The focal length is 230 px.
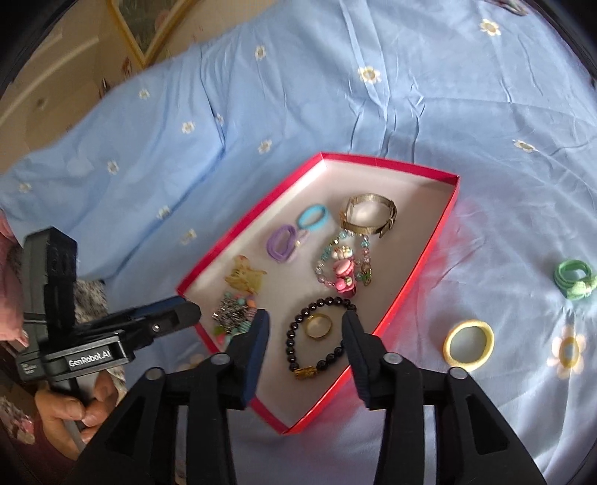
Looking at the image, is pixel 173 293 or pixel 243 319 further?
pixel 173 293

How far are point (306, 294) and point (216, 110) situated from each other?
2.518 ft

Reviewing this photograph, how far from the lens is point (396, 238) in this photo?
20.7 cm

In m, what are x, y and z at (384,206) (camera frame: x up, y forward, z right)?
(0.056, 0.241, 0.091)

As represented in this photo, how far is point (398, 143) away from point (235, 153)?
50.2 cm

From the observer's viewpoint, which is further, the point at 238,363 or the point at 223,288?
the point at 223,288

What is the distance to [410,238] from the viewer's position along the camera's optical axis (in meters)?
0.200

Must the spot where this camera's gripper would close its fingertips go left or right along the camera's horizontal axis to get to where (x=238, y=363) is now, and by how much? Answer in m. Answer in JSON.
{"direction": "left", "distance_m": 0.025}

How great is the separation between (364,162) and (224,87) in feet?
2.040

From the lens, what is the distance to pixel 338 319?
17.9 centimetres

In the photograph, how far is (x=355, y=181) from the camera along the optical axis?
0.293 m

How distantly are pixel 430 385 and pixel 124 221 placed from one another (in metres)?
0.734

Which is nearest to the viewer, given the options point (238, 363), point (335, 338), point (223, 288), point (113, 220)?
point (238, 363)

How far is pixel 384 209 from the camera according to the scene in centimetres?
23.8

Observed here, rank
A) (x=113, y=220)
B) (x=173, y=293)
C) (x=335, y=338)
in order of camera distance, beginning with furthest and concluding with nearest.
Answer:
(x=113, y=220) → (x=173, y=293) → (x=335, y=338)

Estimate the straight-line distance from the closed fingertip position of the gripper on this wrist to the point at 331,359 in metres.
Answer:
0.050

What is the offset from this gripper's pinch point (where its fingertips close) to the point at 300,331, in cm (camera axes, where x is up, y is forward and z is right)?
(-2.6, 5.6, -0.3)

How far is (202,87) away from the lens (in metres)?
0.609

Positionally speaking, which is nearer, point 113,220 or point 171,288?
point 171,288

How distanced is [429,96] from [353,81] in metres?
0.158

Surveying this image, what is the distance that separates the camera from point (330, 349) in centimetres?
16.4

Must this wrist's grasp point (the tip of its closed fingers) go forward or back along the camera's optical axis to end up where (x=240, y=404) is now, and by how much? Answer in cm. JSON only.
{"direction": "back", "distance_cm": 6.6}

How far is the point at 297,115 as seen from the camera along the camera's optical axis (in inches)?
19.04

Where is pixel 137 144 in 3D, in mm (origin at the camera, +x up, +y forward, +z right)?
(379, 558, -562)

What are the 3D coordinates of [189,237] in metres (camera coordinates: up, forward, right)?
(0.040, 0.430, -0.233)

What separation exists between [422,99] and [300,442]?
0.525m

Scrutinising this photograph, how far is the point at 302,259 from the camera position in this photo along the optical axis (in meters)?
0.237
